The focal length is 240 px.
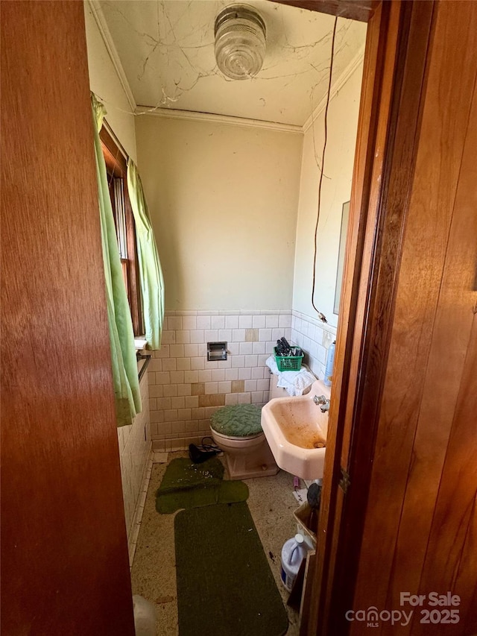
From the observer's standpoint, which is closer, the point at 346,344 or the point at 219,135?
the point at 346,344

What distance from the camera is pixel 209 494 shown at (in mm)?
1688

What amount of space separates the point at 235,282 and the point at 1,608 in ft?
5.98

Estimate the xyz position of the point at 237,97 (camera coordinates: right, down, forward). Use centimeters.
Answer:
(-1, -140, 153)

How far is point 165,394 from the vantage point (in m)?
2.03

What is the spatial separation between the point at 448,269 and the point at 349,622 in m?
1.08

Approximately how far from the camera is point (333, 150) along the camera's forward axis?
1420 mm

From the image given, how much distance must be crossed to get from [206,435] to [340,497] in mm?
1640

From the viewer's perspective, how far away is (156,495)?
1.67 metres

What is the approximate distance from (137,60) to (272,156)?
3.23 feet

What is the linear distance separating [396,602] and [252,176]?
2.32 metres

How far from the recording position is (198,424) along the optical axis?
212cm

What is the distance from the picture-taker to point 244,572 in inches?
49.3

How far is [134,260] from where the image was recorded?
1681mm

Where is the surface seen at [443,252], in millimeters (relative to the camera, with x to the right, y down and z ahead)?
(476, -152, 559)

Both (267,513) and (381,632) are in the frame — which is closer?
(381,632)

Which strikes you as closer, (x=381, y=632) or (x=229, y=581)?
(x=381, y=632)

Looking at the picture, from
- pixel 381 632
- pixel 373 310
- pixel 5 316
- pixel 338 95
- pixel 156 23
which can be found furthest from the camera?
pixel 338 95

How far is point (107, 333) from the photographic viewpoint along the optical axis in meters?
0.61

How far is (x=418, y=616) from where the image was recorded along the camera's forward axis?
84cm

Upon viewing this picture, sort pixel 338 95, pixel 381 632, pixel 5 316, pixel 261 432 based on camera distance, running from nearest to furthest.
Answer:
pixel 5 316
pixel 381 632
pixel 338 95
pixel 261 432

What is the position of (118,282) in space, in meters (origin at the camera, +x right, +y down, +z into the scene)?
(-0.43, -0.13, 0.87)

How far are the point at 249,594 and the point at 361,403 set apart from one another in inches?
50.4
